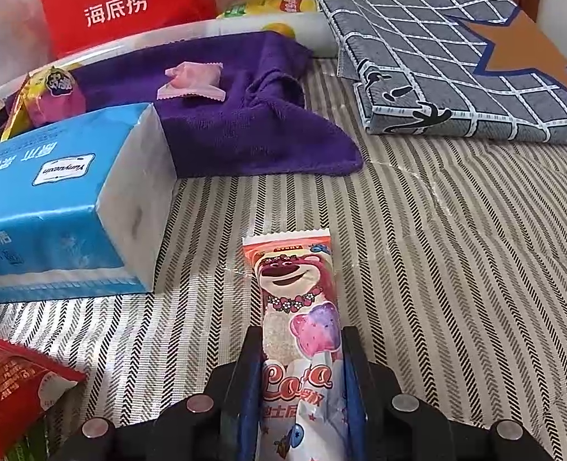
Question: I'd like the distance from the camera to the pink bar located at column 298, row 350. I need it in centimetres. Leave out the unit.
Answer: 9.9

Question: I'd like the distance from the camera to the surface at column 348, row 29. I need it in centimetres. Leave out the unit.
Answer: 23.6

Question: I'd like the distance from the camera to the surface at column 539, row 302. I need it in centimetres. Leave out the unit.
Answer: 12.6

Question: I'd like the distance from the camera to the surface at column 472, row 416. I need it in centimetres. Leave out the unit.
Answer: 9.6

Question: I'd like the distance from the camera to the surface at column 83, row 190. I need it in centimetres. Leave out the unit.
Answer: 10.8

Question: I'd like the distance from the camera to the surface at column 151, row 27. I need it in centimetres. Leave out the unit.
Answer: 35.9

